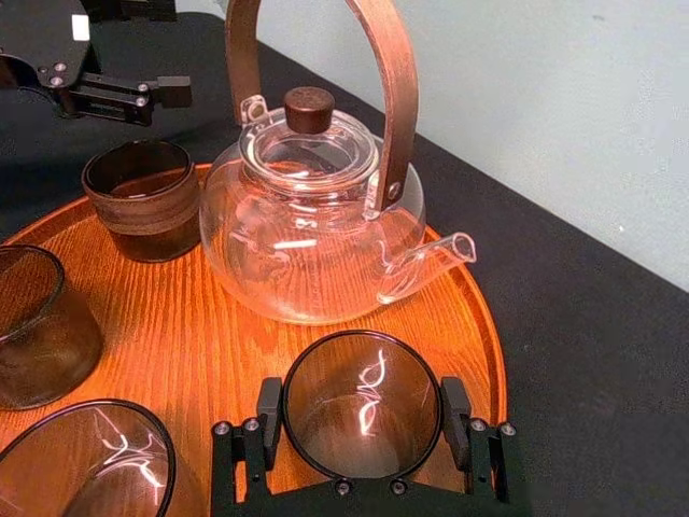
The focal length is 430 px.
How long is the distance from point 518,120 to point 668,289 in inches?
6.95

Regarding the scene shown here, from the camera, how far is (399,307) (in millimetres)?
284

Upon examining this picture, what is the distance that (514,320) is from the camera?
0.931 ft

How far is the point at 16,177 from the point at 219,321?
0.26 metres

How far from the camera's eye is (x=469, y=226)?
350 millimetres

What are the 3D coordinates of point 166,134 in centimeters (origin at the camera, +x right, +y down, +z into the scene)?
(-18.8, -13.6, 43.8)

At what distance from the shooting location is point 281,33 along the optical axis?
0.59 m

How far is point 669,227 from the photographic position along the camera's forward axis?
1.008 feet

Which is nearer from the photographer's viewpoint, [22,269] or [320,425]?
[320,425]

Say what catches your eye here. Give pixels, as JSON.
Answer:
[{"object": "glass", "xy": [361, 377]}]

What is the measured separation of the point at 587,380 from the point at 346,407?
0.501 ft

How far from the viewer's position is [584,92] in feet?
1.03

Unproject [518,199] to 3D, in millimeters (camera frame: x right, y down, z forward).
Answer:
(153, -59, 379)

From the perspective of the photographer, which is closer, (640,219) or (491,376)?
(491,376)

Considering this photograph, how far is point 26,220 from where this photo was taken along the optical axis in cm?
33.6

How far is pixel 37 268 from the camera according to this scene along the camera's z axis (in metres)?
0.23

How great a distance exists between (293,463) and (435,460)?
6.8 centimetres

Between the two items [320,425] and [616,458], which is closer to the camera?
[320,425]
